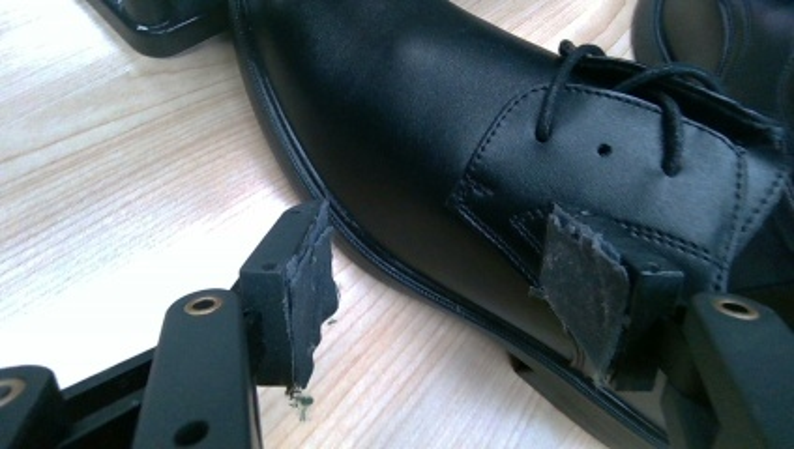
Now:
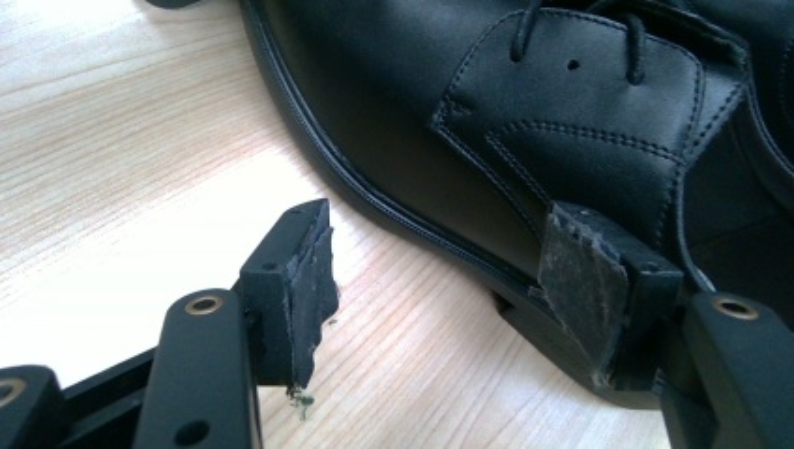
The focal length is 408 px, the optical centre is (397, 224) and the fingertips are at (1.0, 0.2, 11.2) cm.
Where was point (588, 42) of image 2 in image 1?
[620, 126]
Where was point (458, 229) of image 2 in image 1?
[475, 299]
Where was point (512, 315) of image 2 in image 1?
[527, 374]
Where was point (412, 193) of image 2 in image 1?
[426, 262]
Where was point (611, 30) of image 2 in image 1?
[645, 114]
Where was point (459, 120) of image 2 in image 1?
[481, 201]
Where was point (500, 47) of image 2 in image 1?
[525, 125]
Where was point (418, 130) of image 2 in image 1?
[435, 205]
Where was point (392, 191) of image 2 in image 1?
[404, 258]
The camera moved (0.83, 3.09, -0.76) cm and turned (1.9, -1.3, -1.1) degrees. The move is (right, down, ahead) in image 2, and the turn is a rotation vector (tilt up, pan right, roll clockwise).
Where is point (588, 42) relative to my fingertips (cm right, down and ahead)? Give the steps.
Match in image 1: (620, 126)
Lens distortion: small
With the camera's turn undone = (620, 126) rotated by (-1.9, 1.3, 1.1) degrees = (632, 143)
Shift in y = 143 - 42 = 101 px
Pixels from centre = 143 - 224 = -81 px
Depth = (focal length · move down - pixels from centre · move ahead) / shift = (408 · 3.09 - (-81) · (-0.76)) / 101 = (1260.72 - 61.56) / 101 = 1199.16 / 101 = 11.9 cm
Right of the camera = (x - centre x) · depth / focal length = (588 - 397) · 11.9 / 408 = 5.6 cm
Down from the camera = (y - centre y) · depth / focal length = (42 - 224) · 11.9 / 408 = -5.3 cm
From the fingertips = (right, down, depth) - fingertips = (5.6, -5.3, 11.9) - (1.0, 0.2, 11.2) = (4.6, -5.5, 0.7) cm
Is that point where the fingertips would close? no
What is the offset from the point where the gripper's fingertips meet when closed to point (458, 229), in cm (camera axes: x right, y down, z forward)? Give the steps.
Match in image 1: (475, 299)
Lens distortion: small
With the camera's turn undone = (475, 299) rotated by (-1.9, 1.3, 1.1) degrees = (484, 315)
Shift in y = 315 - 229 = 86 px
Pixels from centre = 315 - 224 = 91 px
Depth = (focal length · move down - pixels from centre · move ahead) / shift = (408 · 3.09 - 91 · (-0.76)) / 86 = (1260.72 - (-69.16)) / 86 = 1329.88 / 86 = 15.5 cm
Right of the camera = (x - centre x) · depth / focal length = (458 - 397) · 15.5 / 408 = 2.3 cm
Down from the camera = (y - centre y) · depth / focal length = (229 - 224) · 15.5 / 408 = 0.2 cm
From the fingertips = (right, down, depth) - fingertips = (2.3, 0.2, 15.5) - (1.0, 0.2, 11.2) = (1.3, 0.0, 4.3) cm
Is that point where the fingertips would close? no
